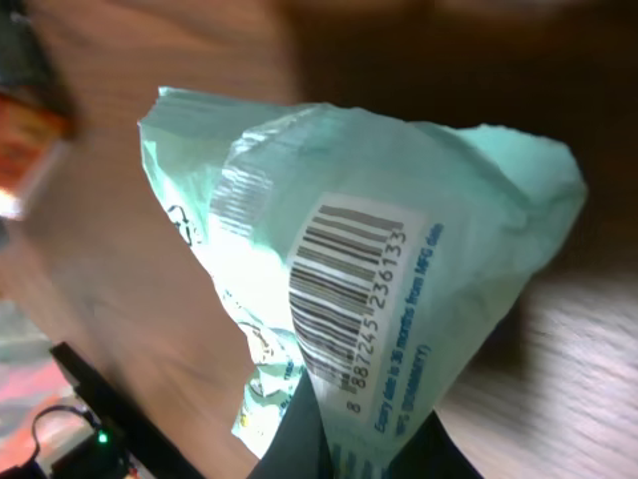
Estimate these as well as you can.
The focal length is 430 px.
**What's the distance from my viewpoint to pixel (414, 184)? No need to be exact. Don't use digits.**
six centimetres

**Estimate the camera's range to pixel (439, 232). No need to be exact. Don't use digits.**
six centimetres

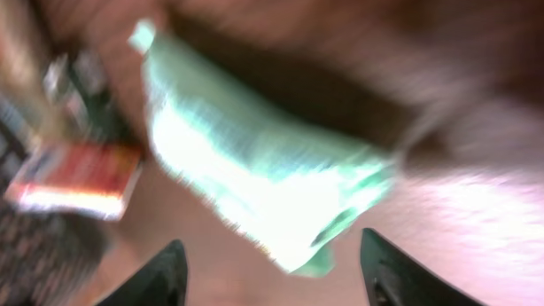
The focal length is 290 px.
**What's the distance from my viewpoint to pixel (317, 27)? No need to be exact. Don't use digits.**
ten centimetres

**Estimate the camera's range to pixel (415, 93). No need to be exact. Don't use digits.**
nine centimetres

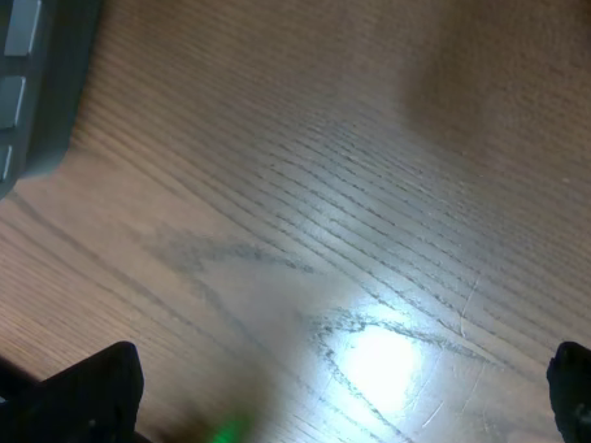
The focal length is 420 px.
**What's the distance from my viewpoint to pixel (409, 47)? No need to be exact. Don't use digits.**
eighteen centimetres

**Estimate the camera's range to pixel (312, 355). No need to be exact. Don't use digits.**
twenty-five centimetres

